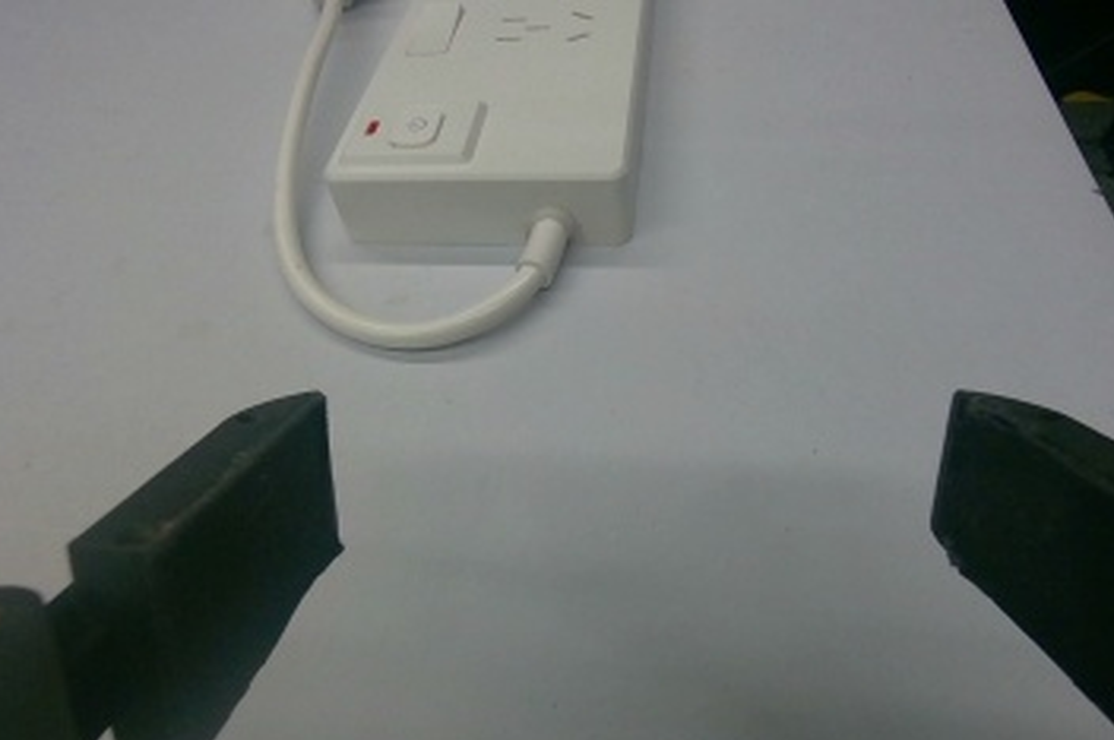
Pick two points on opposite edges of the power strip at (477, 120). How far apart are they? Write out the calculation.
Actual size: about 8.6 cm
Endpoints: (353, 119), (641, 123)
Size in the image = sqrt((641 - 353)^2 + (123 - 119)^2) = 288 px
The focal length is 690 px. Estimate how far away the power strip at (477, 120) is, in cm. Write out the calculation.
Depth = focal length * actual size / size in the image = 690 * 8.6 / 288 = 20.6 cm
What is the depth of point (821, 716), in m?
0.125
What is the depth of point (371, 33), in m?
0.291
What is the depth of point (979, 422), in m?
0.083
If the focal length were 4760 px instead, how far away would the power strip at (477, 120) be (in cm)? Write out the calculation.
Depth = focal length * actual size / size in the image = 4760 * 8.6 / 288 = 142.1 cm
